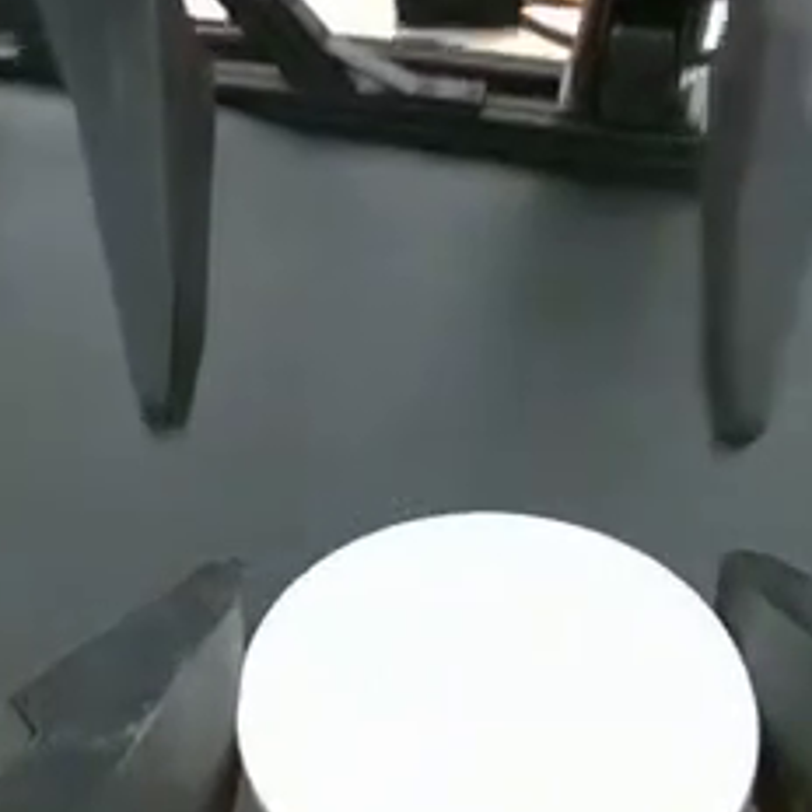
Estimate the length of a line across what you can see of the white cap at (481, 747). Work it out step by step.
Physical span ≈ 4.2 cm
Edge pixels: (239, 747), (757, 747)
Span in the image = 757 - 239 = 518 px
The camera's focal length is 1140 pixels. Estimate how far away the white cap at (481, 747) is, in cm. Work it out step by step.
Depth = focal length × physical span / span in the image = 1140 × 4.2 / 518 = 9.2 cm
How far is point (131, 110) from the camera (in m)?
0.145
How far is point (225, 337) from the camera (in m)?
0.408
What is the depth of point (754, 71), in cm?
14.0
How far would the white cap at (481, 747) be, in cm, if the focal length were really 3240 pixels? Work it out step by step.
Depth = focal length × physical span / span in the image = 3240 × 4.2 / 518 = 26.3 cm
